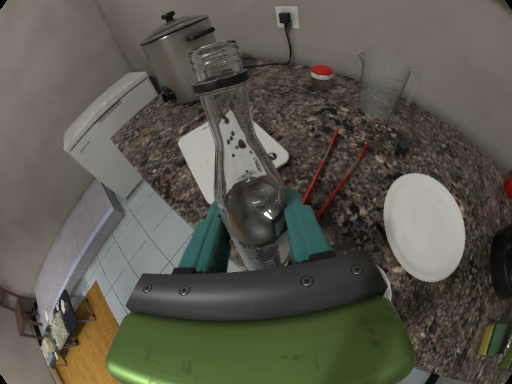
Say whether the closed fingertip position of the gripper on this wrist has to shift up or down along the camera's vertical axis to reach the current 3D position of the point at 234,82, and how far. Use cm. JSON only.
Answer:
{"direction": "up", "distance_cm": 5.8}

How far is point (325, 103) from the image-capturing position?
0.423 metres

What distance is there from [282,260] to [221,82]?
0.460ft

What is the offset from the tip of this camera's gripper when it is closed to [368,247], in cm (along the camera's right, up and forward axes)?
(17.2, -7.1, 9.3)

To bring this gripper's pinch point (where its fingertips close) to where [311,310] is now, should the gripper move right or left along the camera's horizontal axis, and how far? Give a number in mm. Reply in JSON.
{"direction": "right", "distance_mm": 16}

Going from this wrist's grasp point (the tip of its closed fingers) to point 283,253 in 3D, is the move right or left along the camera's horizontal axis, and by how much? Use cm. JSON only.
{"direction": "right", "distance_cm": 2.2}

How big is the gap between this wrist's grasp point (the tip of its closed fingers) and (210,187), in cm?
19.3

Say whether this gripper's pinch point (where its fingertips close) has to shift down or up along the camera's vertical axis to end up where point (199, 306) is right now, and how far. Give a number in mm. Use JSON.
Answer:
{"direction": "down", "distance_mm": 23}

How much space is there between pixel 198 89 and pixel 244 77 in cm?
2.0

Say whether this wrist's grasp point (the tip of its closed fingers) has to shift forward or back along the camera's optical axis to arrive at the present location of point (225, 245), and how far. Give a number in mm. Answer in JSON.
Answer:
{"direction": "back", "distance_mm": 23}

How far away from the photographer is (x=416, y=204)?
0.253 meters

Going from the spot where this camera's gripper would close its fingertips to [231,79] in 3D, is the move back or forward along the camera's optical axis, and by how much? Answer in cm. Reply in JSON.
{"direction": "back", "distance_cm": 8.8}

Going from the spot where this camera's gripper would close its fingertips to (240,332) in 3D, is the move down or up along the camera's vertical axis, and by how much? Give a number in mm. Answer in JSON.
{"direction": "down", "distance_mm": 25}

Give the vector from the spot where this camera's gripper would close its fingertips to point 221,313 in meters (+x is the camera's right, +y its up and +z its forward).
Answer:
(-0.011, -0.023, -0.104)

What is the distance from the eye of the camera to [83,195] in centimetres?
155.6

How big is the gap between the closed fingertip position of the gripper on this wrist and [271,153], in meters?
0.206

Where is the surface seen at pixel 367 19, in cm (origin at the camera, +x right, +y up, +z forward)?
(29.7, 46.0, 29.0)

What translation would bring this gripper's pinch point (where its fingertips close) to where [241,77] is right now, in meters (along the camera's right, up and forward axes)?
(-0.006, 0.061, -0.085)

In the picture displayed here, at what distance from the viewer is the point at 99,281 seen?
119.4 cm
